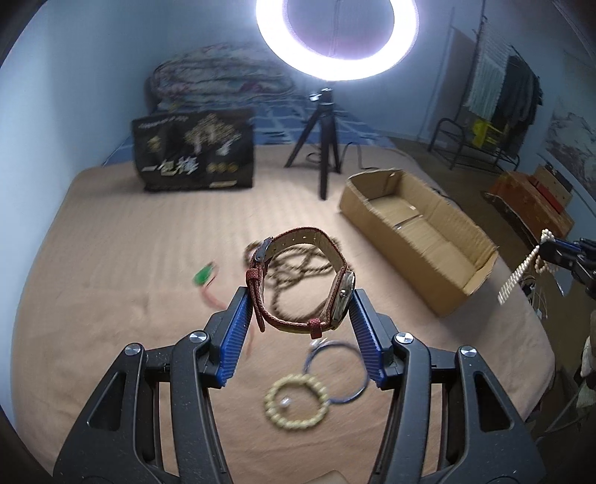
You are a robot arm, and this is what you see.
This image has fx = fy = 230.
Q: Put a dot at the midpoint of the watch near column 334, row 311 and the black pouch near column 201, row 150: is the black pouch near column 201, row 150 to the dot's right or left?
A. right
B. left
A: B
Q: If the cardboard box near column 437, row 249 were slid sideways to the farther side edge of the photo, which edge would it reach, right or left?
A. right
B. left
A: B
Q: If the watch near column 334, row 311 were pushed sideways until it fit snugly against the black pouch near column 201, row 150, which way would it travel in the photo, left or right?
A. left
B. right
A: A
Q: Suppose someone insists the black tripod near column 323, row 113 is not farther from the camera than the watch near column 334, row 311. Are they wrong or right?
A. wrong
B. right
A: A
